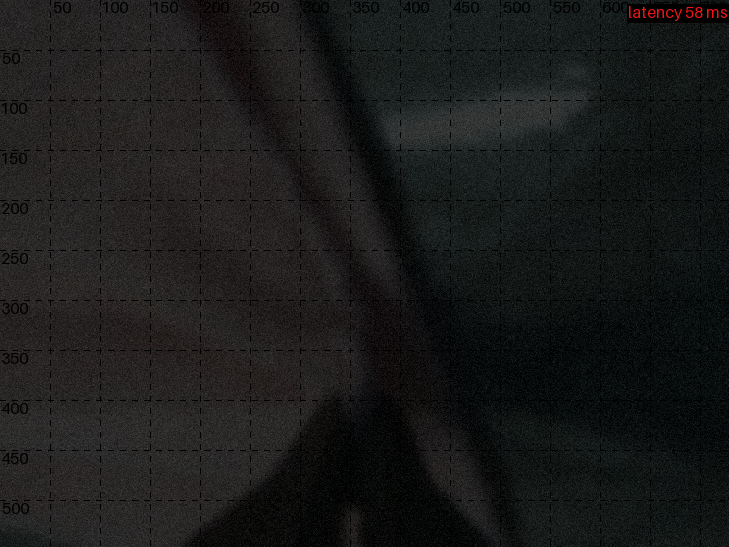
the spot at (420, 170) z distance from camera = 13 cm
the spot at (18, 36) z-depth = 15 cm
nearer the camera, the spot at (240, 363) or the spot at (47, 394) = the spot at (240, 363)
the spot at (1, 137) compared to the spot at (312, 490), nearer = the spot at (312, 490)
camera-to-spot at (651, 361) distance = 13 cm
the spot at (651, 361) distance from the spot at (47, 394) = 15 cm
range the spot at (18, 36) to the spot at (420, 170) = 8 cm
